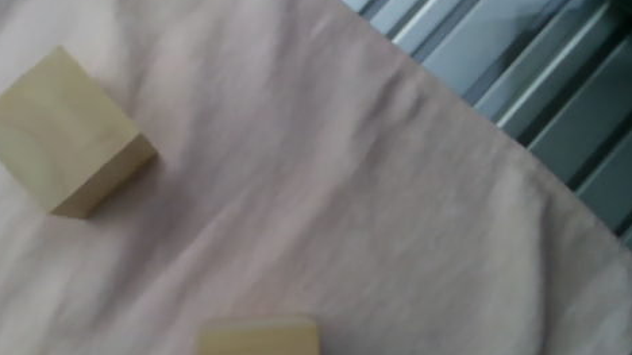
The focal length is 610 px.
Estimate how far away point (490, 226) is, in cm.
35.8
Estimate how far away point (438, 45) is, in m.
0.362
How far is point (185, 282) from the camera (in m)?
0.353
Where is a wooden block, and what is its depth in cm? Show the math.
Pixel: (54, 127)
Endpoints: (14, 82), (111, 191)
Apparent span = sqrt((111 - 14)^2 + (191 - 82)^2) = 146 px
Actual span: about 7.3 cm
Distance from the camera = focal length * actual span / apparent span = 610 * 7.3 / 146 = 30.5 cm
